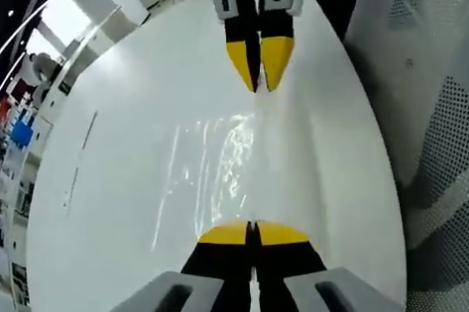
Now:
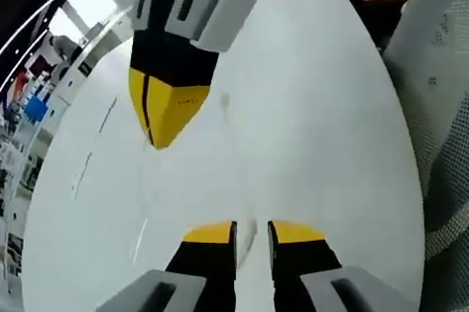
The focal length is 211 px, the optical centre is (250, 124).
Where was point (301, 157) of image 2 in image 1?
[271, 156]
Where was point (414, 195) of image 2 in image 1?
[388, 182]
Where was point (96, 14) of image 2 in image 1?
[71, 31]
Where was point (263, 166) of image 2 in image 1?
[235, 168]
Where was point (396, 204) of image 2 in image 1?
[369, 193]
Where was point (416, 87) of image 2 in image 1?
[383, 75]
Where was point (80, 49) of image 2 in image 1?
[60, 66]
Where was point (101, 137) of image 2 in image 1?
[85, 154]
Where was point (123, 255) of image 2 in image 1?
[117, 266]
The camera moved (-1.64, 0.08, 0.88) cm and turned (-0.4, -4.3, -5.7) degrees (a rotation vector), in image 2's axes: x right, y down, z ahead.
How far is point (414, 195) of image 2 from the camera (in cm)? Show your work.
Same point in image 1: (388, 182)
Lens distortion: too large to triangulate
Estimated depth ≈ 13.3 cm
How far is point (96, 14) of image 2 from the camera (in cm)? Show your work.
Same point in image 1: (71, 31)
Lens distortion: too large to triangulate
Estimated depth ≈ 347.4 cm
